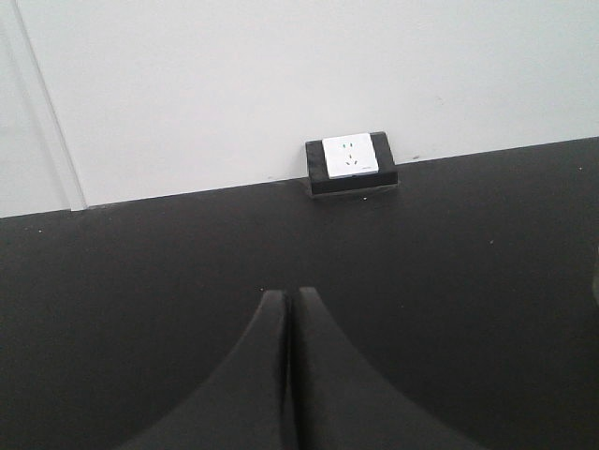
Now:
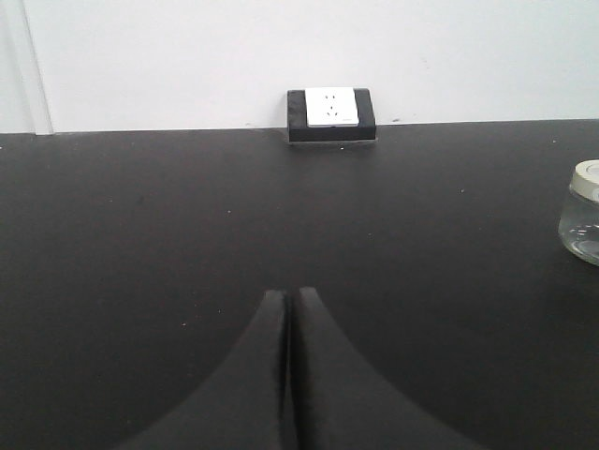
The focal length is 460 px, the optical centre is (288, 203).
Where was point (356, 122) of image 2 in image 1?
[375, 169]
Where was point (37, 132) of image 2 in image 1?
[72, 208]
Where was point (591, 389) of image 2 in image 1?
out of view
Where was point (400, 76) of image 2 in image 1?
[415, 115]
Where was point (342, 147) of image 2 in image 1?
[364, 197]
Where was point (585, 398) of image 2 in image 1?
out of view
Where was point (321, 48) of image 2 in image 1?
[333, 98]
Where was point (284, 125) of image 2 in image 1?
[305, 175]
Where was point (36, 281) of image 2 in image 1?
[87, 390]
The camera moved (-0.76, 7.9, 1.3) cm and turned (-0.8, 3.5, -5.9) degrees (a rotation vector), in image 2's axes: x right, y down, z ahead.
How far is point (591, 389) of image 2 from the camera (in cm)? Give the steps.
Match in image 1: out of view, so can't triangulate
Depth ≈ 29.9 cm
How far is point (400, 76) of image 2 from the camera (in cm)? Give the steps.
Match in image 1: (415, 115)
Lens distortion: small
With the camera's turn undone = (415, 115) rotated by (0.8, -3.5, 5.9) degrees = (394, 122)
Shift in y = 122 - 76 = 46 px
Pixels from centre = 122 - 203 = -81 px
Depth = (focal length × move down - pixels from centre × move ahead) / shift = (460 × 7.9 - (-81) × 1.3) / 46 = (3634 - (-105.3)) / 46 = 3739.3 / 46 = 81.3 cm
